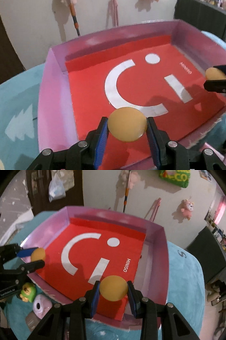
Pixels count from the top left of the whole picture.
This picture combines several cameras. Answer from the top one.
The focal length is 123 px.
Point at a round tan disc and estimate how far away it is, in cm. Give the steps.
Location: (127, 124)
Endpoints: (114, 110), (140, 137)
Size in the image = sqrt((140 - 114)^2 + (137 - 110)^2) = 37 px
Actual size: about 3.6 cm
Distance = focal length * actual size / size in the image = 123 * 3.6 / 37 = 12.0 cm
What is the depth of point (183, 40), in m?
0.280
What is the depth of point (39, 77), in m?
0.239
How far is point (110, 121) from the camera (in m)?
0.112
